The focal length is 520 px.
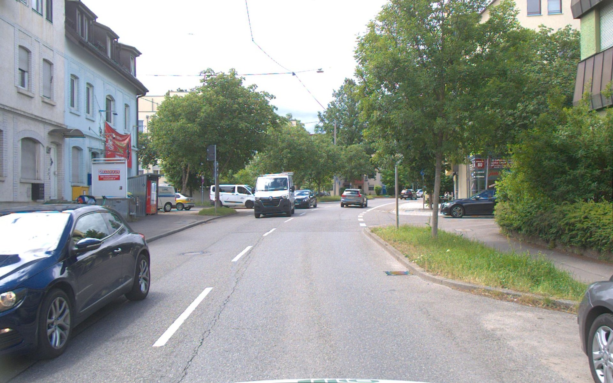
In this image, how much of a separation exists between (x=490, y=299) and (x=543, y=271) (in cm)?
106

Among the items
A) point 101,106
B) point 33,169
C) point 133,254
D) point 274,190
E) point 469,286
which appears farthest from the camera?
point 274,190

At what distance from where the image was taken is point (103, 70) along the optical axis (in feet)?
86.3

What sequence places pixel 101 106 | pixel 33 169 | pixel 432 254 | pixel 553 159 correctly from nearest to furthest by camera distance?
pixel 432 254 < pixel 553 159 < pixel 33 169 < pixel 101 106

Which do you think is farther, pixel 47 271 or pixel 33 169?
pixel 33 169

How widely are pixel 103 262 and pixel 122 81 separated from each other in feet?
83.2

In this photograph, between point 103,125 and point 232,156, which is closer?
point 103,125

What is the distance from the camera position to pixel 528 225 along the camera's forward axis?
1329 cm

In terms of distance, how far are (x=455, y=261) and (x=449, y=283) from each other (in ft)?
3.29

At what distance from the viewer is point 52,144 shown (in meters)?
21.2

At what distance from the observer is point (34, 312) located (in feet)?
15.6

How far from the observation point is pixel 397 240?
13.8 meters

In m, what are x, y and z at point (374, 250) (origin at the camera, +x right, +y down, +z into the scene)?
(1.57, 1.47, 12.77)

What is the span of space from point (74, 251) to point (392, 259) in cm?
710

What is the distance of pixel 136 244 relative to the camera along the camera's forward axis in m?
7.20

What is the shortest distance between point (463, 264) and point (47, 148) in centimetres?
1759

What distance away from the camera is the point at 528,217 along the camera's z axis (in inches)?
524

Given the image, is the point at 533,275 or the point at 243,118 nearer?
the point at 533,275

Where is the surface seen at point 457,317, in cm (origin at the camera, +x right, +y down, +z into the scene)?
(175, 148, 618)

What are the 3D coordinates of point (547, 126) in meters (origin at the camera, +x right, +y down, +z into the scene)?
(5.80, -1.44, 12.68)

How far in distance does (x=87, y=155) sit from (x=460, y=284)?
20.9m

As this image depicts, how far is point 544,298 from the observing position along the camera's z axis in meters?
7.19

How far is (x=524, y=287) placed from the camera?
24.7 feet
